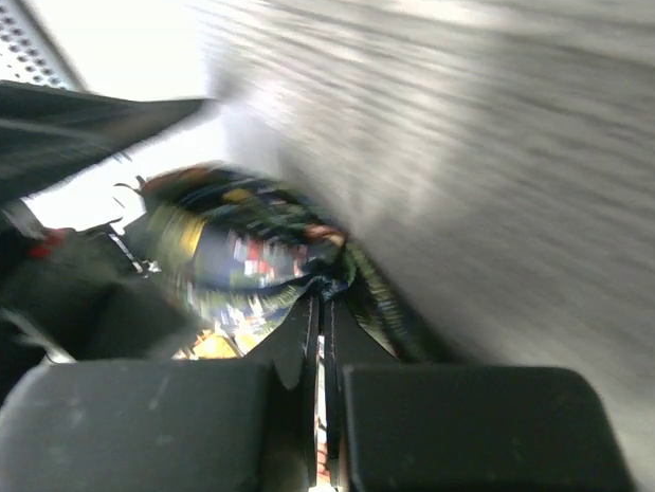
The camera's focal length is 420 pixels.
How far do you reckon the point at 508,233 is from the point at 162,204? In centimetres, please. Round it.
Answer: 11 cm
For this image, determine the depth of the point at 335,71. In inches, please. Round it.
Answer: 3 in
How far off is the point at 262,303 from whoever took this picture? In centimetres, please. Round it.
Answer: 13 cm
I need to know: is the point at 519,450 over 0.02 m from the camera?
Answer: Yes
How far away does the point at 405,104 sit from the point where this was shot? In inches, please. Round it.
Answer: 3 in
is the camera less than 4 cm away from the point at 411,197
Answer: No
